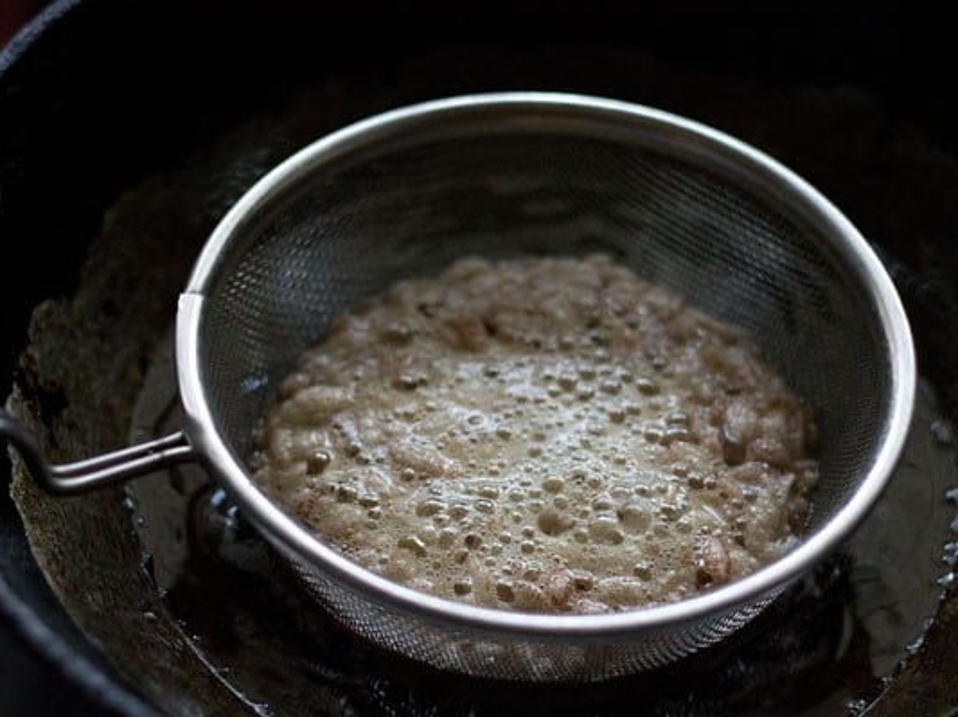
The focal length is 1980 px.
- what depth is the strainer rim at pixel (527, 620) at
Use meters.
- 0.374 meters
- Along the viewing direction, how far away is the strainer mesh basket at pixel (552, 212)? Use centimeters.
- 48.8 centimeters
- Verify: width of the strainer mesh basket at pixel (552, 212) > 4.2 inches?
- yes
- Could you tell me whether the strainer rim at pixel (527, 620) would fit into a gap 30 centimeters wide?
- yes
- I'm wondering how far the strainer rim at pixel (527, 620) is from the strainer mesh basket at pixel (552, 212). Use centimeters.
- 14.3 centimeters
